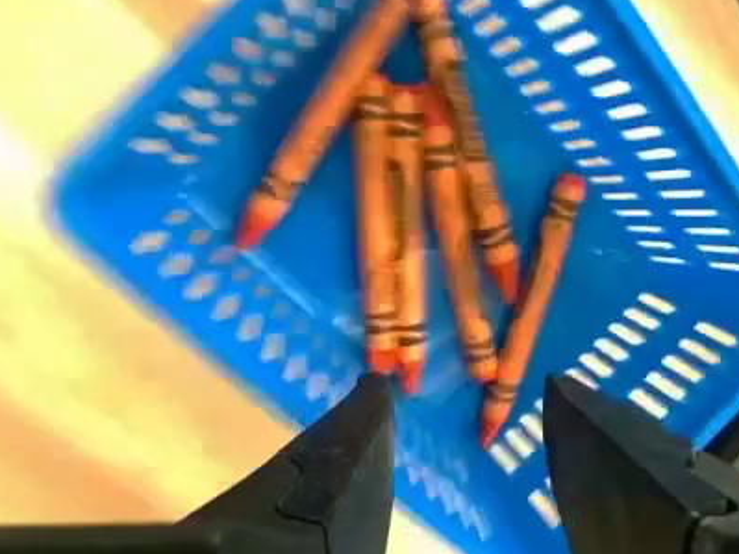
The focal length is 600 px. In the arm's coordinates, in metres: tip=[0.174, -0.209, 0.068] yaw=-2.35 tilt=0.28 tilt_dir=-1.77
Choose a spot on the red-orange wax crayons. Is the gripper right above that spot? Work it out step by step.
Red-orange wax crayons: at (384, 223)
Spot straight below the gripper: (401, 309)
Gap right in the image ≈ -0.004 m
Gap up in the image ≈ 0.025 m
Image right, in the arm's axes = (cos(yaw), sin(yaw)) = (cos(-2.35), sin(-2.35)) = (-0.703, -0.711)
Image up, in the arm's axes = (-sin(yaw), cos(yaw)) = (0.711, -0.703)
Move = gap right · image right + gap up · image up = -0.004 · (-0.703, -0.711) + 0.025 · (0.711, -0.703) = (0.021, -0.015) m
Goal = tip + move = (0.174, -0.209) + (0.021, -0.015) = (0.195, -0.224) m
Length of the move = √(0.021² + (-0.015)²) = 0.026 m
Lined up (within 0.02 m)? 0.026 ≥ 0.02, so no
